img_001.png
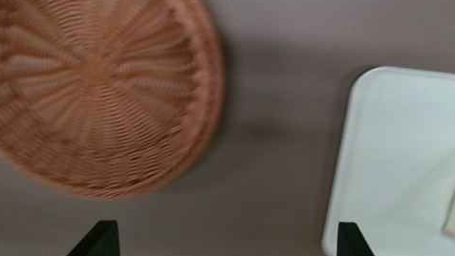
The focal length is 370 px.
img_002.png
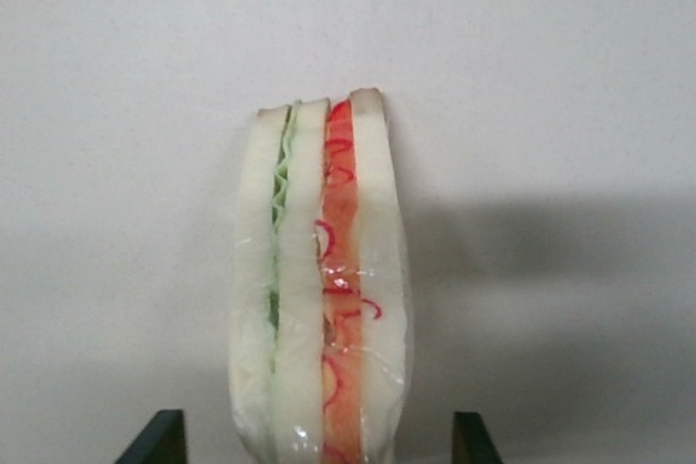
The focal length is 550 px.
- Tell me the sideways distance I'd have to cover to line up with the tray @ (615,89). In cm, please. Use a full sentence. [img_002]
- The sideways correction needed to align the end effector with the tray @ (615,89) is 10.1 cm to the right.
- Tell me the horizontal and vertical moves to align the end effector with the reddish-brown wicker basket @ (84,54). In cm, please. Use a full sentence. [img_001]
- Lining up the fingers on the reddish-brown wicker basket @ (84,54) means moving them 18.3 cm to the left and 6.8 cm up.
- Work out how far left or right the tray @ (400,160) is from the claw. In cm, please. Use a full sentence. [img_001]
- Centering the tool tip on the tray @ (400,160) calls for a sideways translation of 18.5 cm to the right.
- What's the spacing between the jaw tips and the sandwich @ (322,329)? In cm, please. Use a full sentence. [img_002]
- Distance from the claw tips to the sandwich @ (322,329) is estimated at 3.6 cm.
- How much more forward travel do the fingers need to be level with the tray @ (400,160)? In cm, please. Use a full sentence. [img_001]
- The forward distance from the fingertips along the tool axis to the tray @ (400,160) is 27.8 cm.
